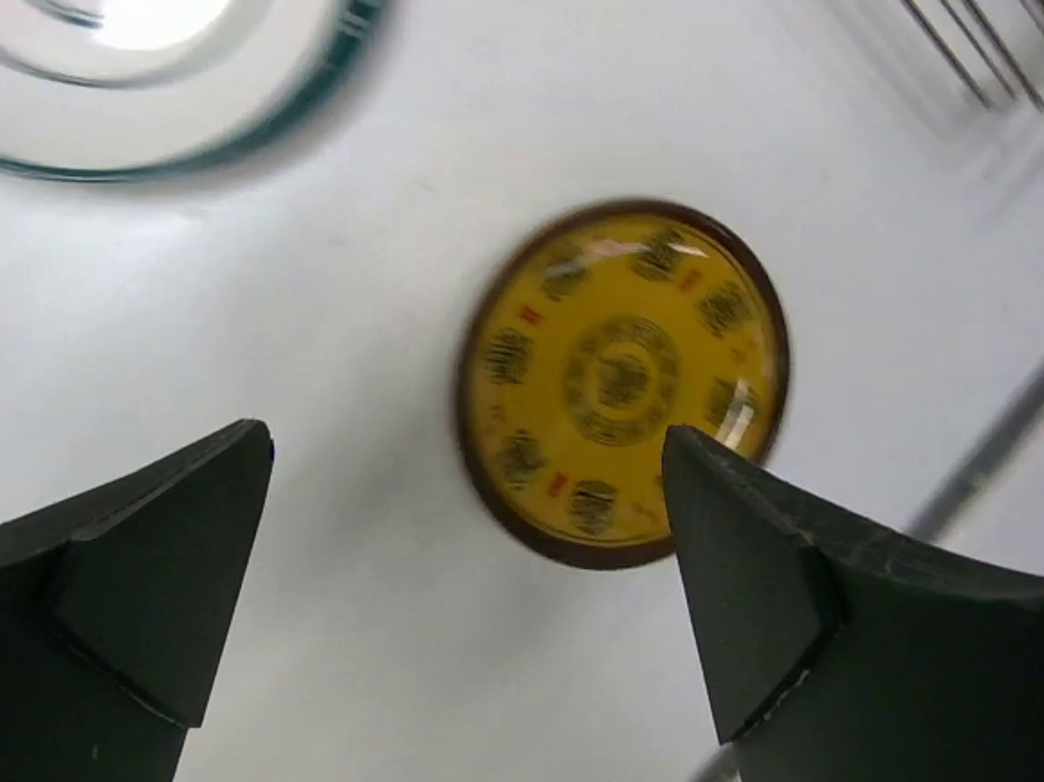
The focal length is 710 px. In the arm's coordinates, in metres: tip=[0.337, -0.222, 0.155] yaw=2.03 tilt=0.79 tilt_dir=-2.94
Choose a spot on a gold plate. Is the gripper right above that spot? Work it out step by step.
Gold plate: pixel (635, 321)
Going straight down, the gripper lands at: (390, 358)
Offset right in the picture: about 0.100 m
Offset up in the picture: about 0.014 m
Picture right, in the arm's axes = (cos(yaw), sin(yaw)) = (cos(2.03), sin(2.03)) = (-0.443, 0.896)
Picture up, in the arm's axes = (-sin(yaw), cos(yaw)) = (-0.896, -0.443)
Move = offset right * picture right + offset up * picture up = 0.100 * (-0.443, 0.896) + 0.014 * (-0.896, -0.443) = (-0.057, 0.083) m
Goal = tip + move = (0.337, -0.222) + (-0.057, 0.083) = (0.280, -0.139) m
Distance to move = sqrt((-0.057)^2 + 0.083^2) = 0.101 m
Lined up (within 0.02 m)? 0.101 >= 0.02, so no
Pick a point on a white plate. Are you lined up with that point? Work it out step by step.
White plate: pixel (98, 47)
Going straight down, the gripper lands at: (390, 358)
Offset right in the picture: about -0.098 m
Offset up in the picture: about 0.110 m
Picture right, in the arm's axes = (cos(yaw), sin(yaw)) = (cos(2.03), sin(2.03)) = (-0.443, 0.896)
Picture up, in the arm's axes = (-sin(yaw), cos(yaw)) = (-0.896, -0.443)
Move = offset right * picture right + offset up * picture up = -0.098 * (-0.443, 0.896) + 0.110 * (-0.896, -0.443) = (-0.055, -0.137) m
Goal = tip + move = (0.337, -0.222) + (-0.055, -0.137) = (0.282, -0.359) m
Distance to move = sqrt((-0.055)^2 + (-0.137)^2) = 0.148 m
Lined up (within 0.02 m)? 0.148 >= 0.02, so no
